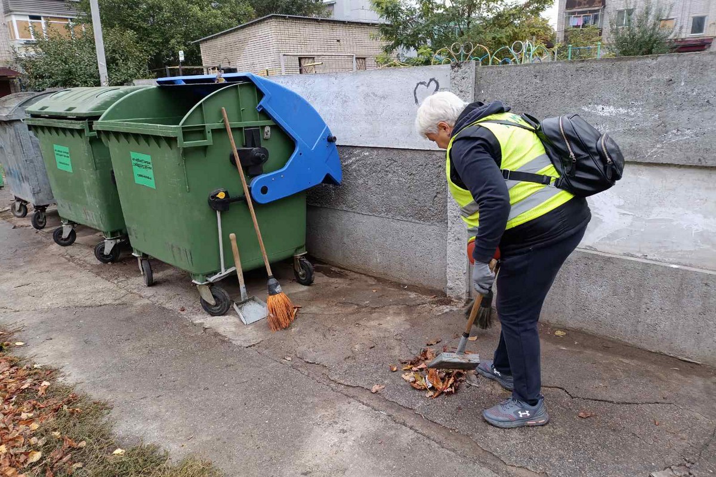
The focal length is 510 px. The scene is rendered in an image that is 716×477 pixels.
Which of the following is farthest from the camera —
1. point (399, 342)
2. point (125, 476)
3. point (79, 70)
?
point (79, 70)

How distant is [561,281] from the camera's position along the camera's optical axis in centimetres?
344

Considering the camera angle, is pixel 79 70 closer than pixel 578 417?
No

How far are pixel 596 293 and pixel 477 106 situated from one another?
1.67 meters

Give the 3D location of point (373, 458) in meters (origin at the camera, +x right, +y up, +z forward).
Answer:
(0.07, -1.04, 2.40)

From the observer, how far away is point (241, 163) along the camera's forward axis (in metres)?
3.90

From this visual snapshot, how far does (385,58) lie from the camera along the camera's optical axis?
13.2m

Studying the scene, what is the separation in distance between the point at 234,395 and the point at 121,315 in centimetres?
176

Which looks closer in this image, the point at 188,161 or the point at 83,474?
the point at 83,474

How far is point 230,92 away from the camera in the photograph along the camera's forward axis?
3.78m

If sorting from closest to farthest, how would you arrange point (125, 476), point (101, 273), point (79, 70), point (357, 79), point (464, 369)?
point (125, 476), point (464, 369), point (357, 79), point (101, 273), point (79, 70)

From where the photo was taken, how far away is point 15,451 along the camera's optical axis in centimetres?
248

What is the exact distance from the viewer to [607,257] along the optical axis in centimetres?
321

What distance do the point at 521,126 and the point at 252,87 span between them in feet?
7.52

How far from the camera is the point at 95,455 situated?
250cm

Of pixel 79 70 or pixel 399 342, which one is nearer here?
pixel 399 342

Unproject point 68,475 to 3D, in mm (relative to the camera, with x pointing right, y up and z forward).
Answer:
(-1347, -1105, 2369)

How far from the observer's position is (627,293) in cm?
317

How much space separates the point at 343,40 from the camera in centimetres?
2023

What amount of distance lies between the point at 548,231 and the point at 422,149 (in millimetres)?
1866

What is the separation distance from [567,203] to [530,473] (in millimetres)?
1221

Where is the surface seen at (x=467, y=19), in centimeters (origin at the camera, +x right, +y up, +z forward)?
(292, 583, 1357)

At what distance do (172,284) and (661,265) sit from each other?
4050mm
